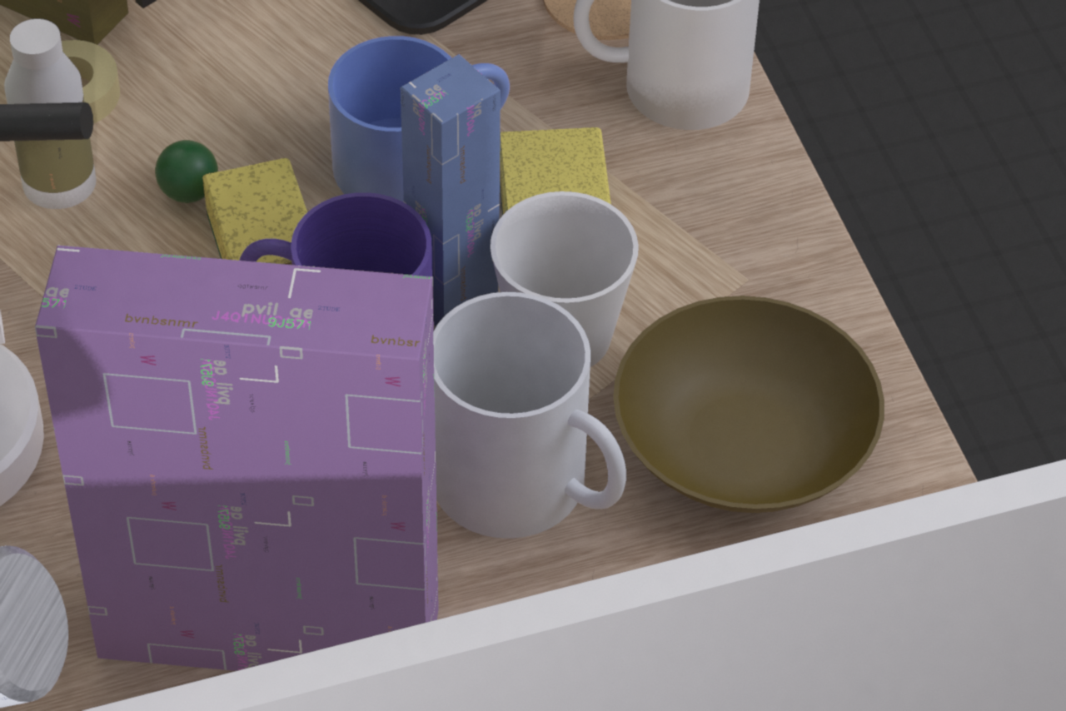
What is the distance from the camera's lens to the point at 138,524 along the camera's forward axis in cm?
145.8

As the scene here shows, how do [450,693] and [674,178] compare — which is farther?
[674,178]

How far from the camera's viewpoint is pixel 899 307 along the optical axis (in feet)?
9.314

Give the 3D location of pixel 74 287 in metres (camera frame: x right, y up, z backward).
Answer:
(-0.222, 0.033, -1.355)

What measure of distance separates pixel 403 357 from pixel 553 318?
0.886 feet

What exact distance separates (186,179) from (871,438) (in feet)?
1.510

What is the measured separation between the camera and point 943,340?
2.812 metres

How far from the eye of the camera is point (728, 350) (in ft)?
5.550

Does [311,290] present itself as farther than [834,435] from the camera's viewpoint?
No

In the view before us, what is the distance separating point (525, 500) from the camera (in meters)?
1.593

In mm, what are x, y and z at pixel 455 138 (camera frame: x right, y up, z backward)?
(-44, 123, -1589)

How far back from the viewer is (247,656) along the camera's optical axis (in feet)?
5.073

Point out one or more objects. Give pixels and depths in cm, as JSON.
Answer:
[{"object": "bowl", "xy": [749, 403], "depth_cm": 168.1}]

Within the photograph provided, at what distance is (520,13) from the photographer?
189.5 centimetres

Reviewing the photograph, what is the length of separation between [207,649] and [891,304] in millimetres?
1422

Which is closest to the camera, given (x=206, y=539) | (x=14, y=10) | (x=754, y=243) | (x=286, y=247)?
(x=206, y=539)

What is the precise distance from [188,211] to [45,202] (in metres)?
0.090

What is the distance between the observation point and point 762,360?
5.549 feet
